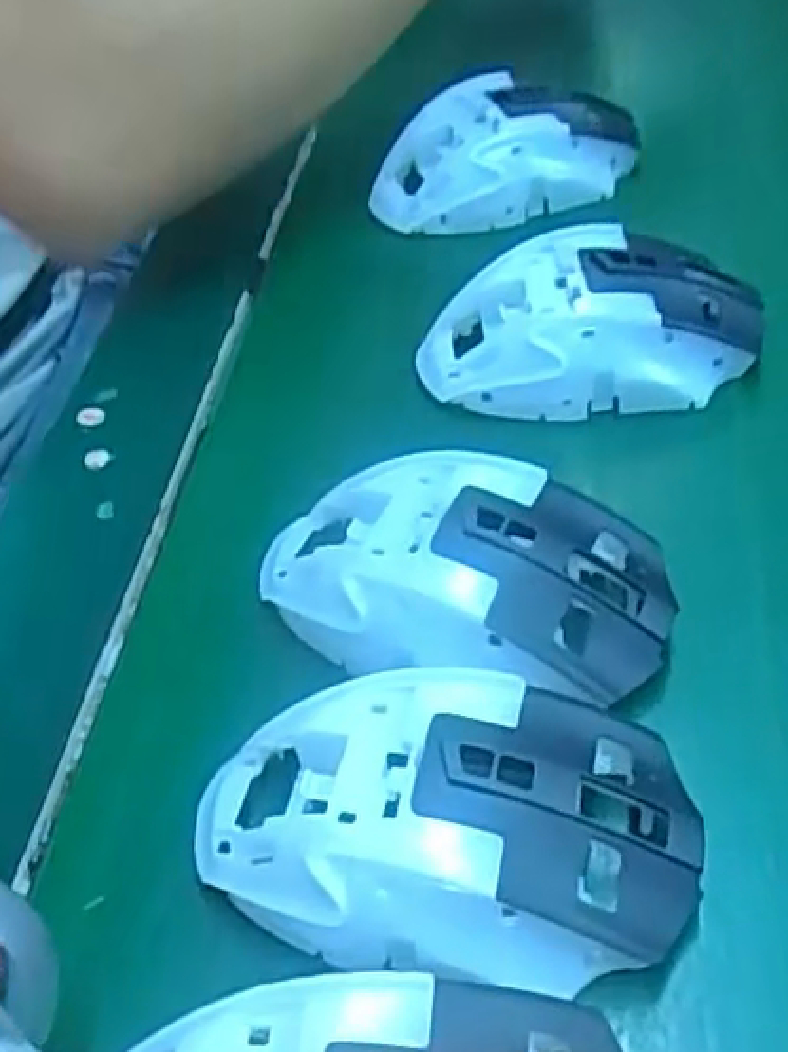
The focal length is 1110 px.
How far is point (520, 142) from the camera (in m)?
0.450
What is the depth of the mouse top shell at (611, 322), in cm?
37.6
